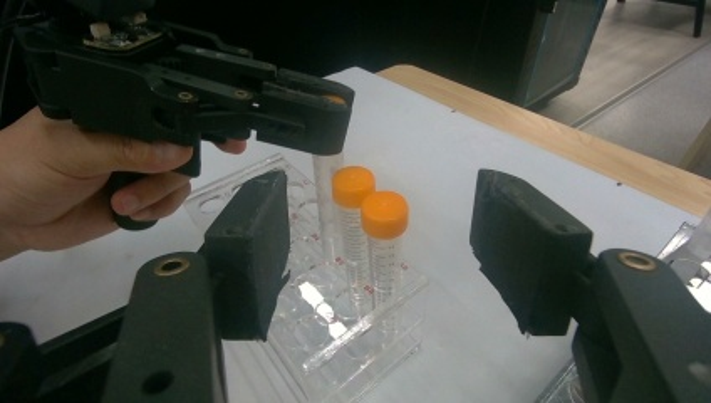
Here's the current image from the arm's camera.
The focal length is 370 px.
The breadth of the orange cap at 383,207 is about 2.0 cm.
